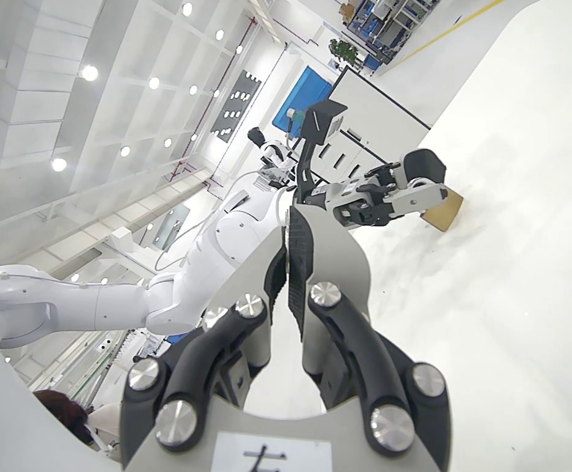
> Please compute the straight-line distance between pixel 95,319 and the brass lock at 445,213. Answer in m. Round it. Reply in plain English.
The 3D distance between pixel 95,319 and the brass lock at 445,213 comes to 0.59 m.
> Please compute the straight-line distance between pixel 548,50 and pixel 494,224. Answer in m. Round it. Reply in plain English.
The 3D distance between pixel 548,50 and pixel 494,224 comes to 0.24 m.
> Please compute the straight-line distance between pixel 491,130 and pixel 178,309. Answer in m. Round it. Reply in plain English.
The 3D distance between pixel 491,130 and pixel 178,309 comes to 0.52 m.
> Please compute the straight-line distance between pixel 378,400 and pixel 5,237. Answer in m. Round it. Reply in plain English.
The 3D distance between pixel 378,400 and pixel 5,237 comes to 6.14 m.
> Which is closer to the camera if you compare the brass lock at 445,213 and pixel 178,309? Reply in plain English.
The nearer to the camera, of the brass lock at 445,213 and pixel 178,309, is the brass lock at 445,213.
> Determine whether pixel 494,224 is positioned farther from the camera than pixel 491,130. (Y/N)
N
